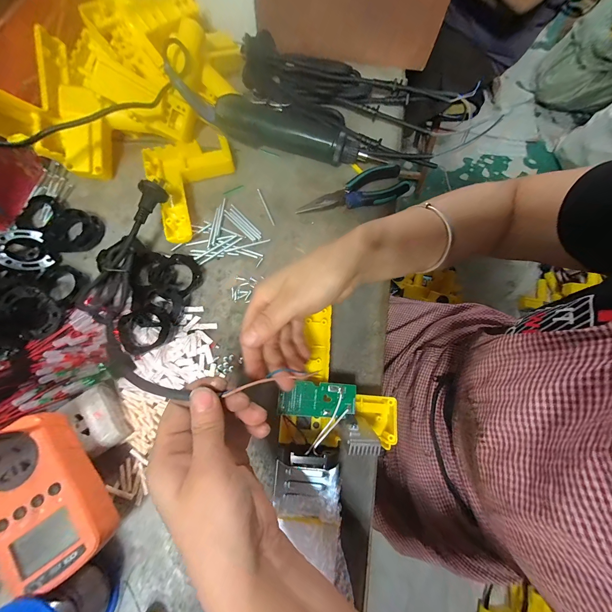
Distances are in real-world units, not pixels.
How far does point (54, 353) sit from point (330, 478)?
12.69 inches

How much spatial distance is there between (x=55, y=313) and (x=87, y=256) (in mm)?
85

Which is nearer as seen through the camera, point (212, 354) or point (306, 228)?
point (212, 354)

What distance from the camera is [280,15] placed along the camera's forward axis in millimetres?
427

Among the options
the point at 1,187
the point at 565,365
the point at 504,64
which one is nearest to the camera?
the point at 565,365

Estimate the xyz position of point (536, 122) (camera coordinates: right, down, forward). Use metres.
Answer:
(1.390, -1.102, 1.600)

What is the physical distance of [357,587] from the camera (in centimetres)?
24.0

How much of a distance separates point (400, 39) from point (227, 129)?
31.7 centimetres

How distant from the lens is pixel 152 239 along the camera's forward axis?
1.164 ft

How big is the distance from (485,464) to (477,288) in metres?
1.189

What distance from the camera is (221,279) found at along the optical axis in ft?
1.114

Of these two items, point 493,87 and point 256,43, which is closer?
point 256,43

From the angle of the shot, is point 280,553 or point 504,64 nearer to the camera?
point 280,553

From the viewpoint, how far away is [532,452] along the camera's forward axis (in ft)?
0.653

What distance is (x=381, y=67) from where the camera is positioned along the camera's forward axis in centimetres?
46.7

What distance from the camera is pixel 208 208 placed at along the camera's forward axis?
1.219 ft

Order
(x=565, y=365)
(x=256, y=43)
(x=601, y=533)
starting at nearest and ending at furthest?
1. (x=601, y=533)
2. (x=565, y=365)
3. (x=256, y=43)

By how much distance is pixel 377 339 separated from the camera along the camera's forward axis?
12.58 inches

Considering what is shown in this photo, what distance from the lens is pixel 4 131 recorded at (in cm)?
32.0

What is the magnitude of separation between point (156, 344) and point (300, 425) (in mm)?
185

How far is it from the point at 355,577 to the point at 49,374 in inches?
14.39

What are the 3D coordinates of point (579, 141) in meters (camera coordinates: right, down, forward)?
(1.254, -0.755, 1.219)

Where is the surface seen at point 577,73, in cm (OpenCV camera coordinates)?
(144.6, -123.6, 141.3)
